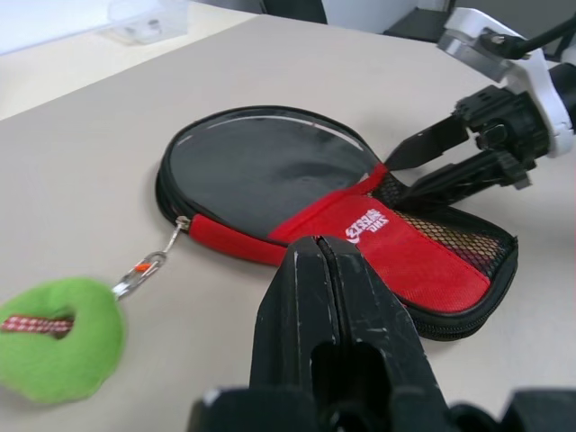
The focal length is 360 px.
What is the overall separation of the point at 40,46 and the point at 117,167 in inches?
16.42

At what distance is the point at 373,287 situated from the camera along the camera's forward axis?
0.070 m

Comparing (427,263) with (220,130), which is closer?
(427,263)

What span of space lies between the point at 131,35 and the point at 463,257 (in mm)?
649

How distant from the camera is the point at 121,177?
29.7 centimetres

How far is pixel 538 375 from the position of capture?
0.184 m

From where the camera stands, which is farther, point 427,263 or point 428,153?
point 428,153

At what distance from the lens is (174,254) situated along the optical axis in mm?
236

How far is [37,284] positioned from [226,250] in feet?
0.385

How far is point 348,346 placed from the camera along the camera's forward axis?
0.199ft

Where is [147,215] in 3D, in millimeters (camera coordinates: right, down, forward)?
(-104, -3, 263)

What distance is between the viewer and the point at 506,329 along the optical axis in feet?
0.666

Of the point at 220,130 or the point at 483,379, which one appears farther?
the point at 220,130

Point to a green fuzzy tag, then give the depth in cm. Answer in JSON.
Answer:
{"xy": [57, 338], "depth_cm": 18.2}

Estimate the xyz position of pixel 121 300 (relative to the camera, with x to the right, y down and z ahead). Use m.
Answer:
(-0.099, 0.048, 0.210)

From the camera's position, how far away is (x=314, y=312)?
0.064 m

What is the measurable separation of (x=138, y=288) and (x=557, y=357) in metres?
0.242

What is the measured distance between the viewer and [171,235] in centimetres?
24.8
